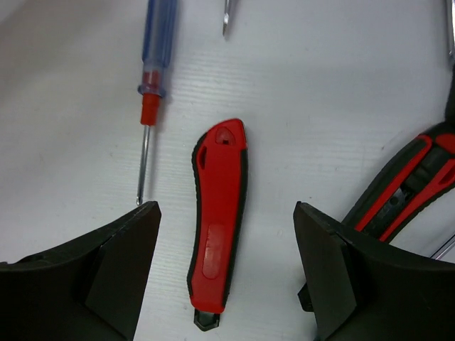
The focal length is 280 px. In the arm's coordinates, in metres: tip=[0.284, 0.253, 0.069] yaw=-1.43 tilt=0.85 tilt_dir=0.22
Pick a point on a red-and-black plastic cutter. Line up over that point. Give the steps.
Red-and-black plastic cutter: pixel (218, 220)
Where the gripper would land: (232, 198)
Error right in the picture ≈ -0.009 m
Error up in the picture ≈ -0.016 m
Picture right, in the arm's axes = (cos(yaw), sin(yaw)) = (cos(-1.43), sin(-1.43)) = (0.140, -0.990)
Picture up, in the arm's axes = (-sin(yaw), cos(yaw)) = (0.990, 0.140)
Move = error right · picture right + error up · picture up = -0.009 · (0.140, -0.990) + (-0.016) · (0.990, 0.140) = (-0.017, 0.007) m
Target = tip + move = (0.284, 0.253) + (-0.017, 0.007) = (0.267, 0.260) m
Distance to move = √((-0.017)² + 0.007²) = 0.018 m
Lined up to begin with (within 0.02 m)? 0.018 < 0.02, so yes
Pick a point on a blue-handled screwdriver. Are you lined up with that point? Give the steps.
Blue-handled screwdriver: pixel (155, 42)
Where the gripper would land: (232, 198)
Error right in the picture ≈ -0.054 m
Error up in the picture ≈ 0.111 m
Picture right, in the arm's axes = (cos(yaw), sin(yaw)) = (cos(-1.43), sin(-1.43)) = (0.140, -0.990)
Picture up, in the arm's axes = (-sin(yaw), cos(yaw)) = (0.990, 0.140)
Move = error right · picture right + error up · picture up = -0.054 · (0.140, -0.990) + 0.111 · (0.990, 0.140) = (0.102, 0.069) m
Target = tip + move = (0.284, 0.253) + (0.102, 0.069) = (0.386, 0.322) m
Distance to move = √(0.102² + 0.069²) = 0.123 m
Lined up (within 0.02 m)? 0.123 ≥ 0.02, so no
